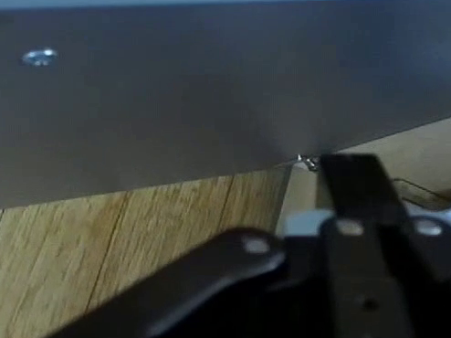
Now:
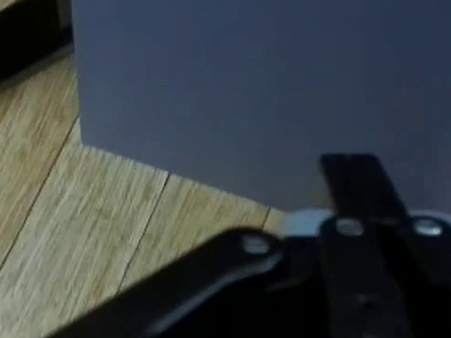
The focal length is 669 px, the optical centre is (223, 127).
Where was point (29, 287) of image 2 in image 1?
out of view
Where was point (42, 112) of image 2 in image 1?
out of view
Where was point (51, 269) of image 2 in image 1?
out of view
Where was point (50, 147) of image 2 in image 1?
out of view
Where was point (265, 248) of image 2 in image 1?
on the gripper
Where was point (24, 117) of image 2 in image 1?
out of view
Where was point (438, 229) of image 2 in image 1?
on the gripper
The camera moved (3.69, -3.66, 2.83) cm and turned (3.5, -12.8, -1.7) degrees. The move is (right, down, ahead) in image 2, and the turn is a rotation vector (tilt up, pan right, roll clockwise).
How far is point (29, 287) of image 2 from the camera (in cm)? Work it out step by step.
Same point in image 1: out of view, so can't triangulate
Depth by eye ≈ 78.6 cm
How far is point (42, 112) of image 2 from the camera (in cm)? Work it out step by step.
Same point in image 1: out of view, so can't triangulate
Depth by eye ≈ 83.2 cm
